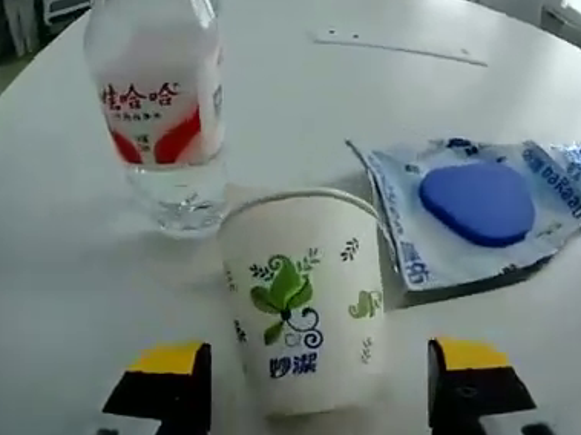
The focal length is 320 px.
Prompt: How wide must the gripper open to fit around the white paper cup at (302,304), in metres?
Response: approx. 0.06 m

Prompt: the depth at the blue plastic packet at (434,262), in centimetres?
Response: approx. 18 cm

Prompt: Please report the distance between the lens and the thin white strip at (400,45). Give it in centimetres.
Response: approx. 42 cm

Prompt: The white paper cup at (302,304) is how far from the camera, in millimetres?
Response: approx. 105 mm

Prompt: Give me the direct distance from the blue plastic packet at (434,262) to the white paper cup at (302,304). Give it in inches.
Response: approx. 4 in

